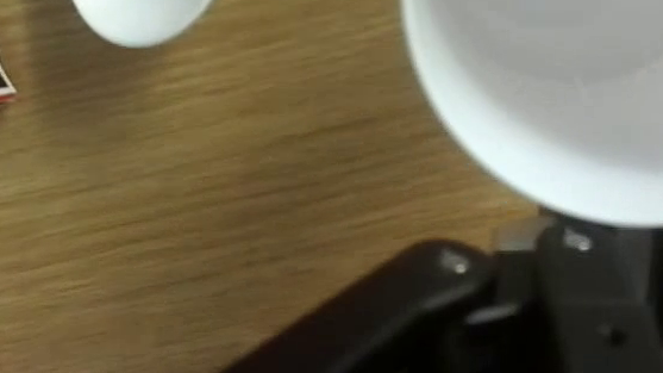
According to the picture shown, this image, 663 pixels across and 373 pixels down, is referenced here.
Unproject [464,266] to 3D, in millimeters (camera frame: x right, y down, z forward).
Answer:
(18, 11, 119)

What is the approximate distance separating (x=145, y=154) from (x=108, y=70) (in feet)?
0.081

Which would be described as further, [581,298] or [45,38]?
[45,38]

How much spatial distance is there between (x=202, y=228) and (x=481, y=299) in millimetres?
141

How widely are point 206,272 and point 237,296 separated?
0.011m

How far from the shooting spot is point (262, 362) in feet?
0.341

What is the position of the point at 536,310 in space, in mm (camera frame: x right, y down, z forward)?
(28, 17, 120)

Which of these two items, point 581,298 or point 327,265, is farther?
point 327,265

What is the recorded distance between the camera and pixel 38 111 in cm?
24.9

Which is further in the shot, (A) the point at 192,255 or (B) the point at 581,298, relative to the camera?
(A) the point at 192,255

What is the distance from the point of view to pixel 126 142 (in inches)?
9.73

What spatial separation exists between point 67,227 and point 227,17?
0.073 m

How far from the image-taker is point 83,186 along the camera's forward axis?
9.89 inches

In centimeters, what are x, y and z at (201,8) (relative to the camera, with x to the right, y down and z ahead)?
(-3.1, -4.4, 21.7)

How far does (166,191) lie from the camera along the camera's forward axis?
0.810 ft

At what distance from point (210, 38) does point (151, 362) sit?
3.58 inches

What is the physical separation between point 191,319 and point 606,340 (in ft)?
0.560

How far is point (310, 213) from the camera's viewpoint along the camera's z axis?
24.1 cm

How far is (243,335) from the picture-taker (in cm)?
24.9

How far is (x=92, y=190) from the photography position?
0.251 metres

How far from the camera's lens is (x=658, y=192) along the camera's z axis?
0.421ft
